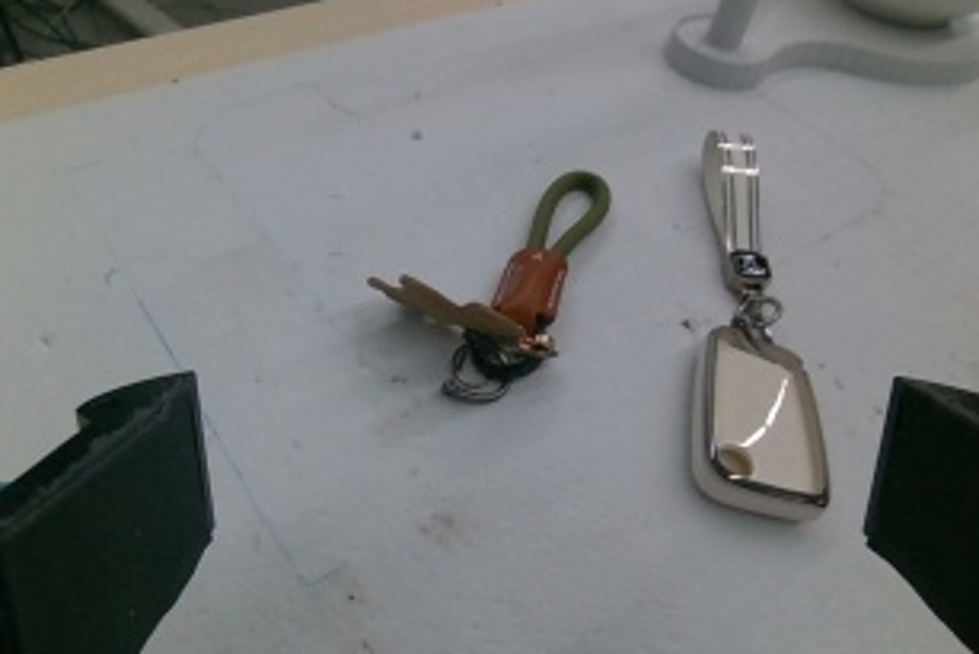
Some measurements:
Prompt: To crop the key fob out of the photo while keeping the keychain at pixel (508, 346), which edge should you trim from: bottom or top?
Response: bottom

Prompt: Ranked by vertical place in the image, with rank 1 nearest the top edge, which of the keychain or the key fob has the lower-numbered rank?
Response: the keychain

Prompt: To slide the key fob away from the centre of the photo, which side of it should you push on, left or right?
Response: left

Prompt: Scanning the photo from the right edge inward, does the keychain show up later than the key fob?
Response: yes

